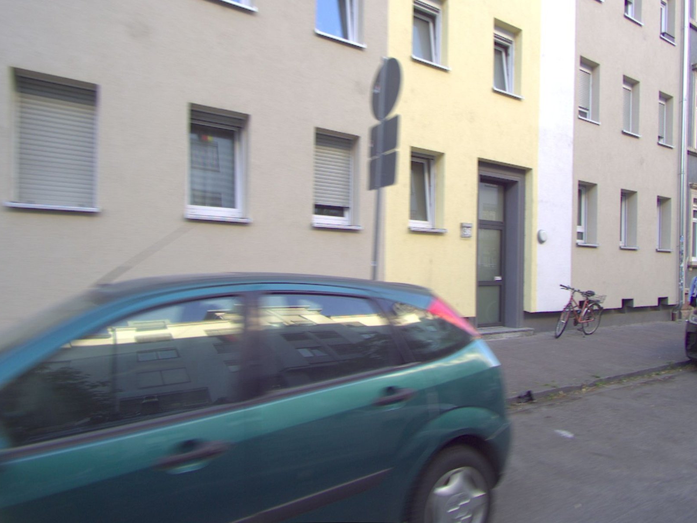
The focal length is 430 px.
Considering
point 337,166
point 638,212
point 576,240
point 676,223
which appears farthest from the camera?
point 676,223

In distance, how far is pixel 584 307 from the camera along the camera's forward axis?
9.30m

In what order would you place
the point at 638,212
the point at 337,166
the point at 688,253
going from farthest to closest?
1. the point at 688,253
2. the point at 638,212
3. the point at 337,166

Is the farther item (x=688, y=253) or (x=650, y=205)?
(x=688, y=253)

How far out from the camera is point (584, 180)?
10085 millimetres

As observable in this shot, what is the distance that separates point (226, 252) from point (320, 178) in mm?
1909

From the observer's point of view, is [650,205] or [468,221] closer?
[468,221]

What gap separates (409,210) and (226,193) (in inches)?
131

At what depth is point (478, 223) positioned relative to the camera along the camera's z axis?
28.7 ft

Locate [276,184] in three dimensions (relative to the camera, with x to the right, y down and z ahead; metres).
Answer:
(-1.02, -1.05, 6.08)

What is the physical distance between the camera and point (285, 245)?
6.17 m

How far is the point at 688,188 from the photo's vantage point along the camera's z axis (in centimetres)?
1311

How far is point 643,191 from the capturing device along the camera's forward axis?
11.4 meters

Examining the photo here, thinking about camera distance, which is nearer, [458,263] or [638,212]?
[458,263]

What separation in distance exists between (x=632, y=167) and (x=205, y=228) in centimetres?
1087

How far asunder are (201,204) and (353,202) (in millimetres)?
2332

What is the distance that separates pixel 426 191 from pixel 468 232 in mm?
1080

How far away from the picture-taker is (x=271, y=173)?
19.8 feet

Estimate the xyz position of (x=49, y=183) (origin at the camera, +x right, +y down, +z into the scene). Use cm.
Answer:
(-343, -86, 490)

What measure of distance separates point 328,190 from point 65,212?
3518mm

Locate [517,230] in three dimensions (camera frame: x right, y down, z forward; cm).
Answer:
(355, -63, 902)

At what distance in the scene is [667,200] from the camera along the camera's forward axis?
39.5 ft

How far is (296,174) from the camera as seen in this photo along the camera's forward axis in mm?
6257
